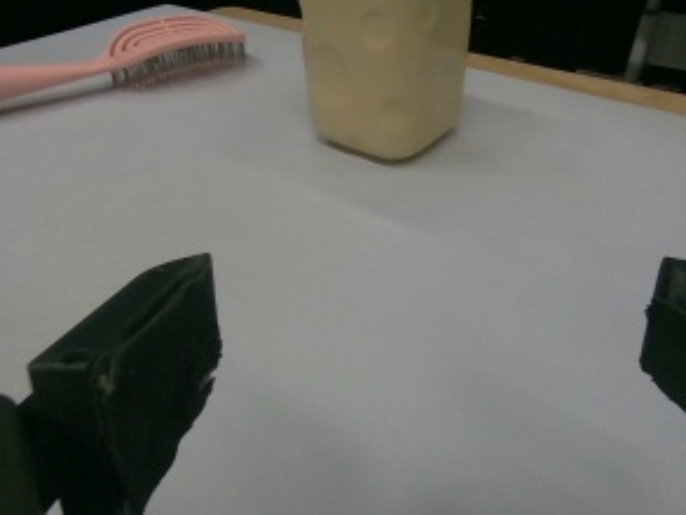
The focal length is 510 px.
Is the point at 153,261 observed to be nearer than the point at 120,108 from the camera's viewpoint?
Yes

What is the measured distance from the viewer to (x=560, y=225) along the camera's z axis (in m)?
0.261

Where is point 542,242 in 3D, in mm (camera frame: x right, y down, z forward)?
(101, -8, 250)

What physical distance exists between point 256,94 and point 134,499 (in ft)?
1.258

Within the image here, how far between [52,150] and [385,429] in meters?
0.303

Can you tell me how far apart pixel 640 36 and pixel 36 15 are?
1.512 m

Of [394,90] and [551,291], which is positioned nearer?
[551,291]

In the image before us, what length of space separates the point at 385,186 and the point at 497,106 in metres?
0.143

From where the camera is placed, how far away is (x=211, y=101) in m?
0.405

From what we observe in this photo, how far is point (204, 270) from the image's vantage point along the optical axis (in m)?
0.086

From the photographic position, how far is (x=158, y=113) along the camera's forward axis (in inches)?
15.50

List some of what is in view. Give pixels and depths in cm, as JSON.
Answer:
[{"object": "hairbrush", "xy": [97, 62], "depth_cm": 41.7}, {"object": "cup", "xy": [387, 62], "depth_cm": 27.1}]

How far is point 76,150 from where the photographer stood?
352 mm

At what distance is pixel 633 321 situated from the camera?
0.207 meters

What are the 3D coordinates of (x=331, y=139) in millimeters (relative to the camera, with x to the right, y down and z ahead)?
(-7, -77, 333)

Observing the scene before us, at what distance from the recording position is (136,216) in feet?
0.944

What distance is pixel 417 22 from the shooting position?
0.853 feet

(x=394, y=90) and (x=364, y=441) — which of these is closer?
(x=364, y=441)
